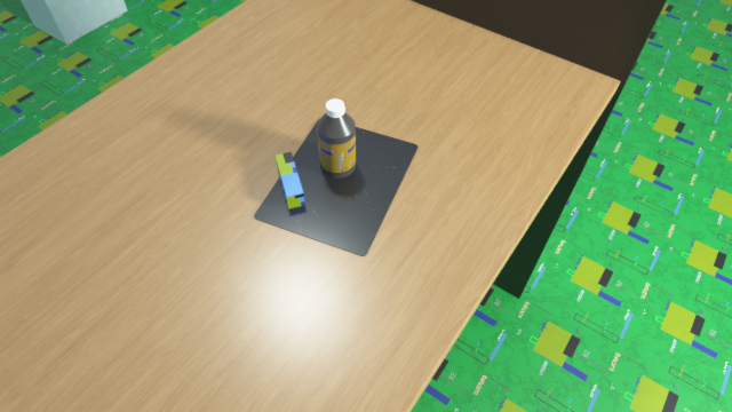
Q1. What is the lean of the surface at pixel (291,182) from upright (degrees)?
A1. approx. 90 deg

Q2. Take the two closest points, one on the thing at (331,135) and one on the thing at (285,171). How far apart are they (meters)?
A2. approx. 0.045 m

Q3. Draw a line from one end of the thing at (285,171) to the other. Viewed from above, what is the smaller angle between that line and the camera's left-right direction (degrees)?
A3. approx. 73 deg

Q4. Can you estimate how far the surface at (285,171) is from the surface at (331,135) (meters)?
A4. approx. 0.106 m

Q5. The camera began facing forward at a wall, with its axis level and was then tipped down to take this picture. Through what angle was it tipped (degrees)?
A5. approx. 52 deg

